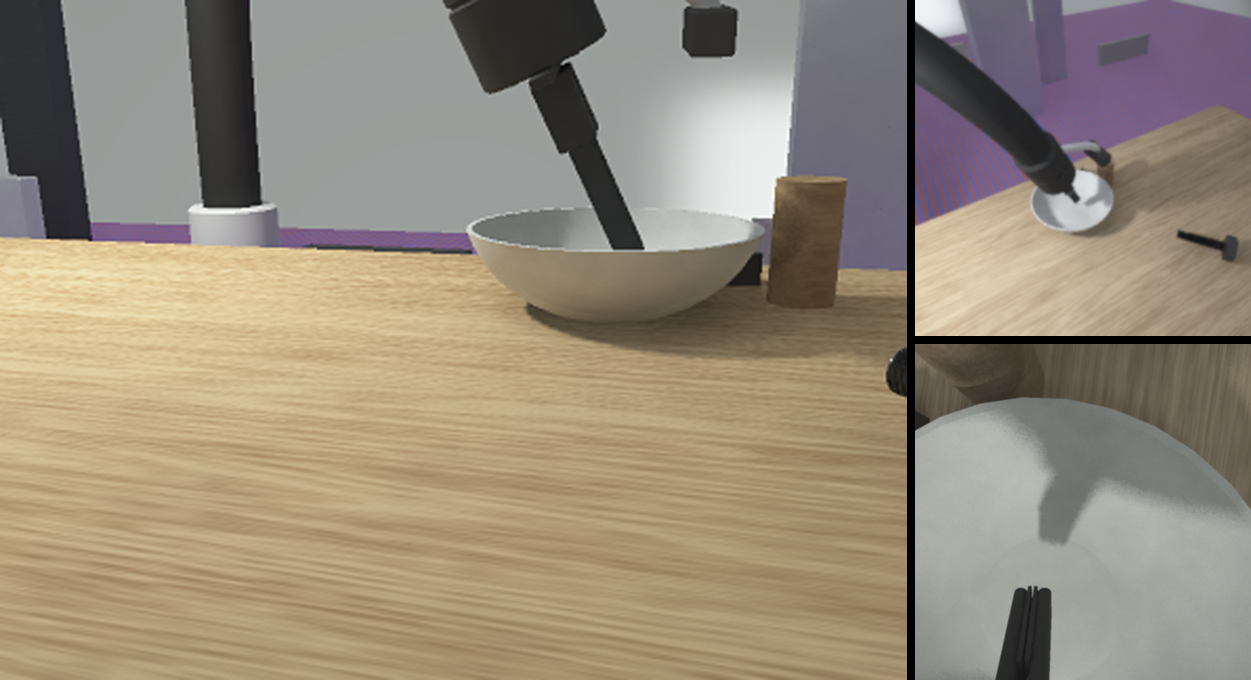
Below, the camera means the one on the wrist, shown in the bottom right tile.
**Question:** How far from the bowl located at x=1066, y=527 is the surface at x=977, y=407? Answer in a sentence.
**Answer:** distance from the surface at x=977, y=407 to the bowl located at x=1066, y=527 is roughly 6.8 centimeters

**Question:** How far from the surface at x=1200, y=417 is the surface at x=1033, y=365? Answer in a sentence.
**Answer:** distance from the surface at x=1033, y=365 to the surface at x=1200, y=417 is roughly 8.3 centimeters

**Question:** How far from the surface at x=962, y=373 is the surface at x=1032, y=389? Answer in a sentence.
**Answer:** distance from the surface at x=1032, y=389 to the surface at x=962, y=373 is roughly 4.1 centimeters

